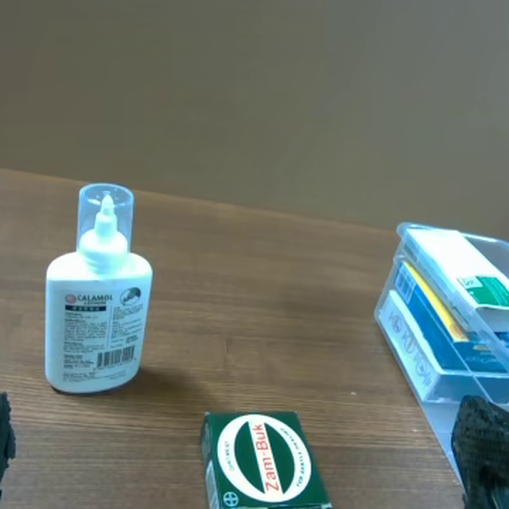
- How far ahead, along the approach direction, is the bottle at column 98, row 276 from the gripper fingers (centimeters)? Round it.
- 16cm
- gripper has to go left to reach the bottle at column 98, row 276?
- yes
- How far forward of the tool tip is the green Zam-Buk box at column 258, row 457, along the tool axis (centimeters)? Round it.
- 12cm
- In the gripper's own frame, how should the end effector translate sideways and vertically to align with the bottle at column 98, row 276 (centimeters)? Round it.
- left 8cm, down 5cm
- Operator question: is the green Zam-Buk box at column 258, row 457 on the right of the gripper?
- yes
